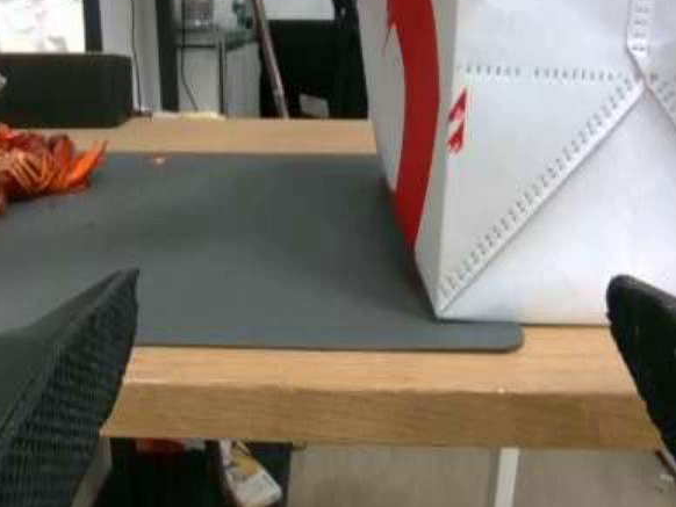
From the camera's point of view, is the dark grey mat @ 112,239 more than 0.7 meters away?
nope
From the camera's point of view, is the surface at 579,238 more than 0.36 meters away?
nope
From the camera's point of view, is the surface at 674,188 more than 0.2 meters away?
yep
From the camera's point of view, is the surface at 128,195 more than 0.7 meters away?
nope
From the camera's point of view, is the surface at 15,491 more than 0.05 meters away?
yep
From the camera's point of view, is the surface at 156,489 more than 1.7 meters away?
nope
